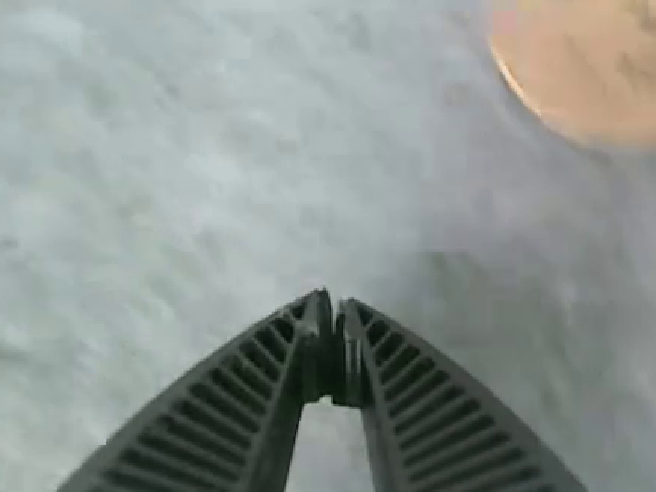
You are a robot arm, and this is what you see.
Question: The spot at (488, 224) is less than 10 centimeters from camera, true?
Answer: no

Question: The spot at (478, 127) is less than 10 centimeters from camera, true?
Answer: no

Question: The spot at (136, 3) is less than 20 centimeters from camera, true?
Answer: no

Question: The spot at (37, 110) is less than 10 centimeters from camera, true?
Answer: no

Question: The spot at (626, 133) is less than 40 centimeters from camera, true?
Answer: yes

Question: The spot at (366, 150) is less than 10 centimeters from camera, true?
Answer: no

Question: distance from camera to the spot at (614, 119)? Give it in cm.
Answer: 20 centimeters

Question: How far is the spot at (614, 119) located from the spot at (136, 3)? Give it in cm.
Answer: 17 centimeters

